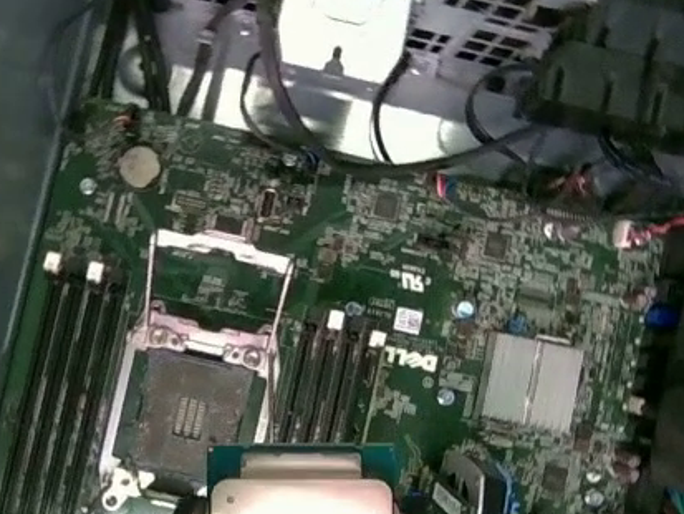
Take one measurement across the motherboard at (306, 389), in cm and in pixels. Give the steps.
True size ≈ 30.4 cm
Endpoints: (18, 329), (629, 456)
Size in pixels = √((629 - 18)² + (456 - 329)²) = 624 px
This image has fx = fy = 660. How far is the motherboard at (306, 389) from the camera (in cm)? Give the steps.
Distance = focal length · true size / size in pixels = 660 · 30.4 / 624 = 32.2 cm
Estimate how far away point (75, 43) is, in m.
0.316
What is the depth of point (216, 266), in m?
0.324
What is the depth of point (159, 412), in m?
0.317
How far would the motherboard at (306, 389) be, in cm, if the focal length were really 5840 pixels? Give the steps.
Distance = focal length · true size / size in pixels = 5840 · 30.4 / 624 = 284.5 cm
